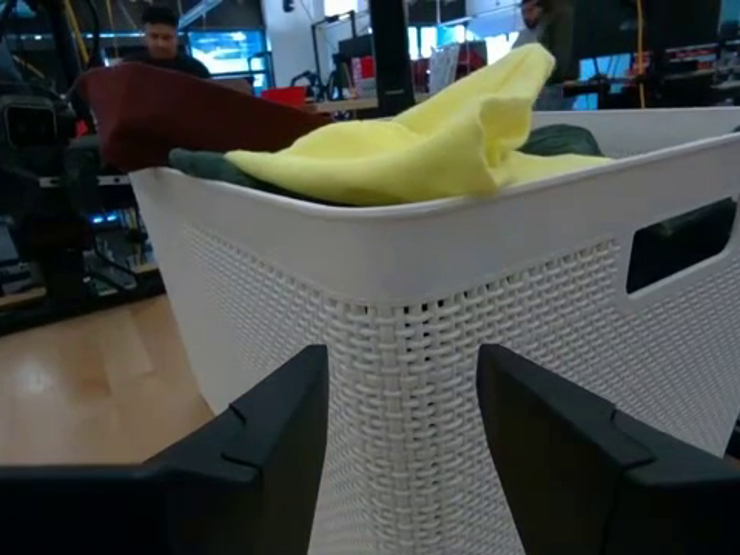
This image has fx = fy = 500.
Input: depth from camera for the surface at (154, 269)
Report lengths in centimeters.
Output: around 77.9 cm
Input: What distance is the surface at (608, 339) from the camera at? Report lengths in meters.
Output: around 0.170 m
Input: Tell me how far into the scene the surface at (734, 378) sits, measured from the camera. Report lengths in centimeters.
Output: around 24.6 cm
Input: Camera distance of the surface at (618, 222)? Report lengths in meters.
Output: around 0.153 m
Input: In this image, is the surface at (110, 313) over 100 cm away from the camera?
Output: no
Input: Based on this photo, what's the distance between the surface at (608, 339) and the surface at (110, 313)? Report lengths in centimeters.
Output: around 65.3 cm
